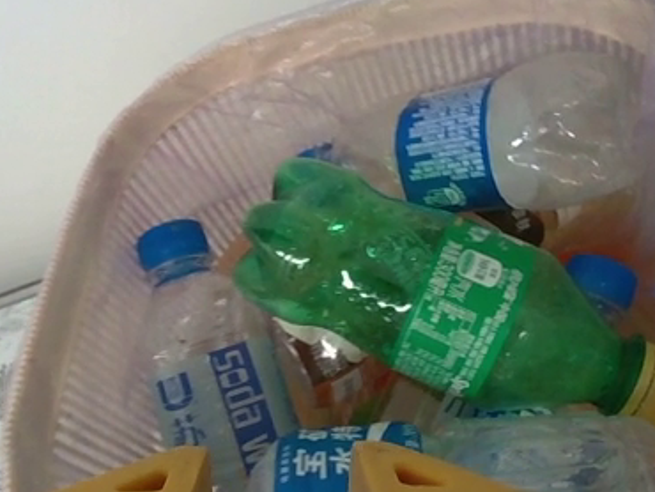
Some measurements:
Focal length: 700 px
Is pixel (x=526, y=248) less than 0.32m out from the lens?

yes

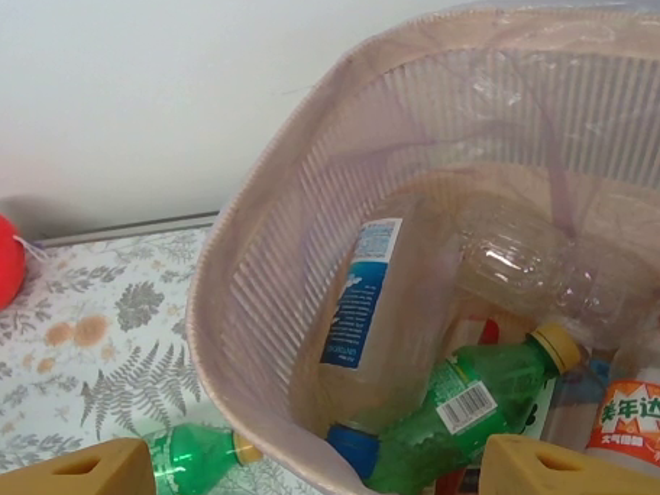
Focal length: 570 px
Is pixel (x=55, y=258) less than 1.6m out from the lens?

yes

